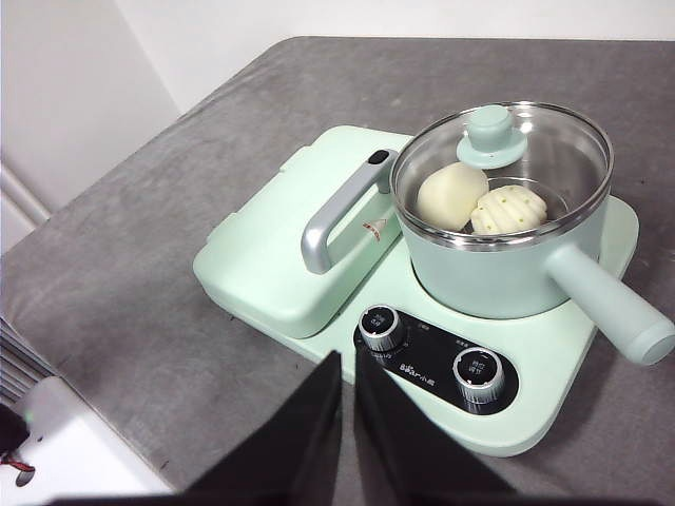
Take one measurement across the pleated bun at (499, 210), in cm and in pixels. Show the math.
Physical span ≈ 5.4 cm
Edges: (471, 214), (545, 205)
Apparent span = √((545 - 471)² + (214 - 205)²) = 75 px
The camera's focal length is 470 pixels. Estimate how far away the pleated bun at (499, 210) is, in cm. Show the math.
Distance = focal length · physical span / apparent span = 470 · 5.4 / 75 = 33.8 cm
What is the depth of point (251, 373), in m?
0.471
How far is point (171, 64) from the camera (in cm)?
149.0
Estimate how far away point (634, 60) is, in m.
0.631
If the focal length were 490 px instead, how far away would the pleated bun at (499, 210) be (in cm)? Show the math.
Distance = focal length · physical span / apparent span = 490 · 5.4 / 75 = 35.3 cm
